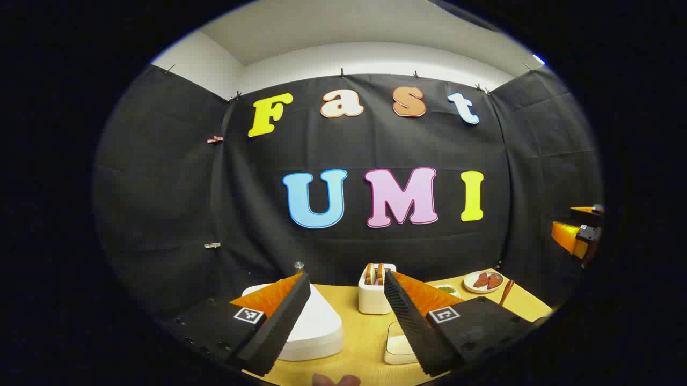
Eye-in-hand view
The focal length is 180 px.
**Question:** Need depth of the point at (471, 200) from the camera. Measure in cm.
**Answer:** Looks like 73.4 cm.

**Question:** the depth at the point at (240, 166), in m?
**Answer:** That's 0.873 m.

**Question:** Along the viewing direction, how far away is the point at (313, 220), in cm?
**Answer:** Approximately 83.4 cm.

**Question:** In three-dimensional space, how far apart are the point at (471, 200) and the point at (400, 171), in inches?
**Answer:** 17.5 in

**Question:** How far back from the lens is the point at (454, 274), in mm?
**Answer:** Its depth is about 732 mm.

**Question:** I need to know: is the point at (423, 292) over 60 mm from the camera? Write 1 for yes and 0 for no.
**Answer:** 1

